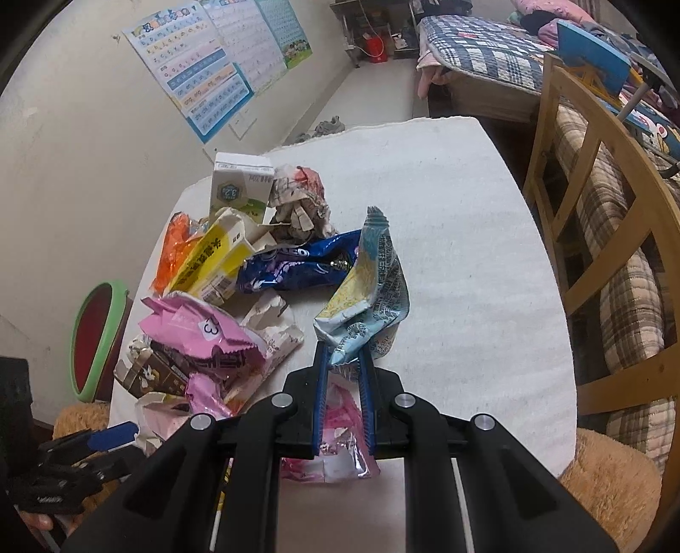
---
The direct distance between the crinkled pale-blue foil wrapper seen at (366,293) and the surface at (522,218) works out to 0.199 m.
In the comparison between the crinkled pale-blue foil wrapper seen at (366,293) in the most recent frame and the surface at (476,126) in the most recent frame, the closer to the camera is the crinkled pale-blue foil wrapper seen at (366,293) in the most recent frame.
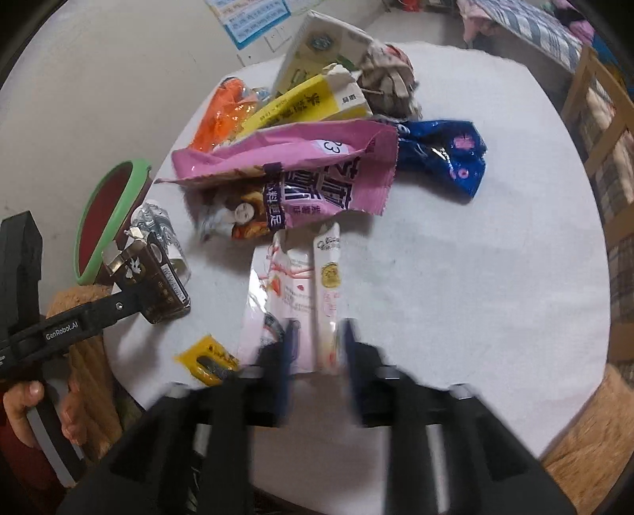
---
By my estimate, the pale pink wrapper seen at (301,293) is 0.156 m from the camera.
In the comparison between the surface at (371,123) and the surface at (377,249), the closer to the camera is the surface at (371,123).
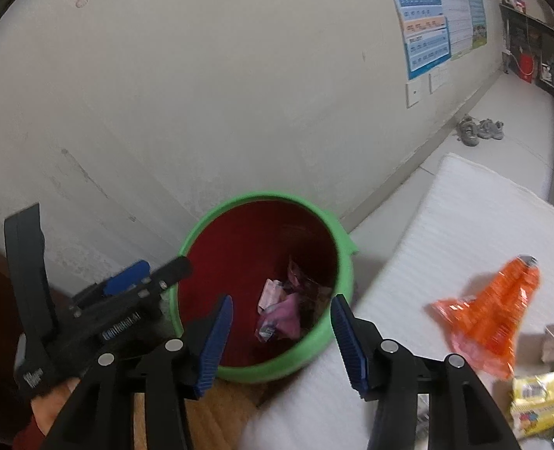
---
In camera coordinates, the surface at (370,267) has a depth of 0.709 m.
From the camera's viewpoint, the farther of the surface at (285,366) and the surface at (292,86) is the surface at (292,86).
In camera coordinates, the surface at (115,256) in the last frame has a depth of 0.389 m.
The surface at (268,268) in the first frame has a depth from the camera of 0.192 m.
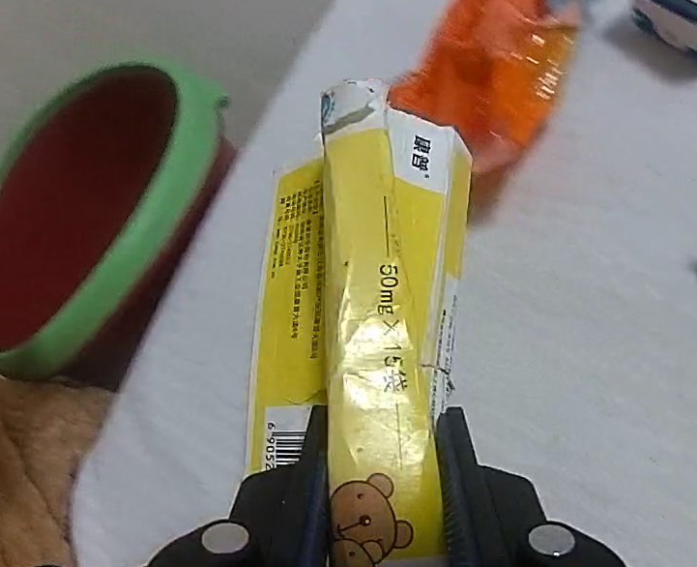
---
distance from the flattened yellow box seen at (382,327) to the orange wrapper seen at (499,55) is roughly 0.165 m
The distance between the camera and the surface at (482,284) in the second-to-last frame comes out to 0.184 m.
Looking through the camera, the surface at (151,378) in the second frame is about 0.188 m away.
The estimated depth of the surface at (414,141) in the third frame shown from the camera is 0.747 m.
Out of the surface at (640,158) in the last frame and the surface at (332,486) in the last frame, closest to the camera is the surface at (332,486) in the last frame.
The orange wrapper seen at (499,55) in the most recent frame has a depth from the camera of 0.230 m.
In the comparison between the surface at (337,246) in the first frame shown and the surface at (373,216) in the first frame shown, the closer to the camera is the surface at (373,216) in the first frame shown.
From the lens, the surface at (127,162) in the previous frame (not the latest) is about 0.321 m away.
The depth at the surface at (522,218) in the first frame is 0.202 m.
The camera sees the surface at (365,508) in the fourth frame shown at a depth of 0.100 m.
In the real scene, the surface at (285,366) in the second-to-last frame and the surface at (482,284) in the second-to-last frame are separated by 0.231 m, point to point.
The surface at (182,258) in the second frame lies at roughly 0.201 m from the camera.
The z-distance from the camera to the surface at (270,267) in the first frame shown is 0.193 m.
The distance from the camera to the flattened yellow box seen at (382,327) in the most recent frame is 0.115 m.
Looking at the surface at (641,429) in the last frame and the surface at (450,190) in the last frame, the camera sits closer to the surface at (450,190) in the last frame.
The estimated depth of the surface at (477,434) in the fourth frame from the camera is 0.216 m.
